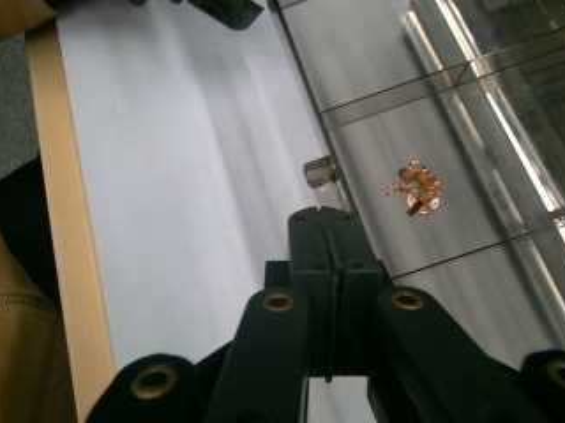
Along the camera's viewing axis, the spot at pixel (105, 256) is 223 millimeters out.
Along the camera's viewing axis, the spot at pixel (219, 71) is 256 millimeters out.
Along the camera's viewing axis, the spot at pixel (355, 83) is 250 millimeters out.
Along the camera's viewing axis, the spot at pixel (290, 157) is 236 millimeters out.
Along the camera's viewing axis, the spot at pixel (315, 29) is 264 millimeters out.
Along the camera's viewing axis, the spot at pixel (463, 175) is 228 millimeters out.
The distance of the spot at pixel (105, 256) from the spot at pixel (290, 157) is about 124 millimeters.
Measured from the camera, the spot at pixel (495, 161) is 216 millimeters away.
